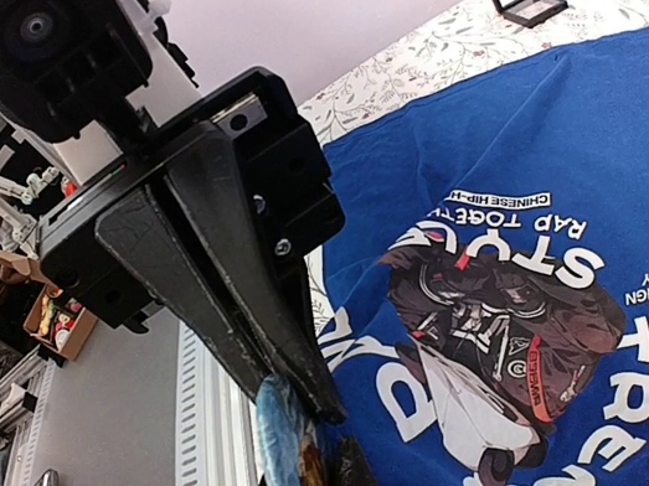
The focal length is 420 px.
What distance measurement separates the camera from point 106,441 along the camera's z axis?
1.288 ft

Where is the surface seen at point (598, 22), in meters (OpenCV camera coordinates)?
(0.315, -0.248, 0.367)

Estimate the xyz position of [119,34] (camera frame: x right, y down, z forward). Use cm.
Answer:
(-4.5, -4.6, 7.8)

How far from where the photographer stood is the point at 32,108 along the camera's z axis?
0.249ft

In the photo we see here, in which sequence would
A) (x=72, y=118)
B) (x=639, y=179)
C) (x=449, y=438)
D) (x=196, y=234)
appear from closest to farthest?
(x=72, y=118), (x=196, y=234), (x=449, y=438), (x=639, y=179)

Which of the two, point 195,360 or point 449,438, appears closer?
point 449,438

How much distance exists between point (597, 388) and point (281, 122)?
20.4cm

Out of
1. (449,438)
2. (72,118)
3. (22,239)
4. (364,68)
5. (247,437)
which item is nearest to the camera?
(72,118)

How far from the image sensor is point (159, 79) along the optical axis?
0.400 feet

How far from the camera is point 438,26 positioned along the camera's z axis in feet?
1.89

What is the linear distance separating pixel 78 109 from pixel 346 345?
0.23m

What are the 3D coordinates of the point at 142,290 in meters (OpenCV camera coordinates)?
(-0.065, 0.017, 0.141)

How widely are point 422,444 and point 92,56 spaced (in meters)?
0.23

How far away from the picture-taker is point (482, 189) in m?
0.31

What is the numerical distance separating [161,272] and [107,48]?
0.06m

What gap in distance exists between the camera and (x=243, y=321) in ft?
0.31

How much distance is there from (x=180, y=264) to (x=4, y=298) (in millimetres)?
3974

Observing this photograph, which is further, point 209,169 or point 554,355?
point 554,355

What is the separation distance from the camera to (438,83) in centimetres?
47.1

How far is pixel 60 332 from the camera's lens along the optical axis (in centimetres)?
57.6

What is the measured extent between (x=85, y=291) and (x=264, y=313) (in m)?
0.07

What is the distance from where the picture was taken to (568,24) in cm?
39.8

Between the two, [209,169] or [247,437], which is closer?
[209,169]
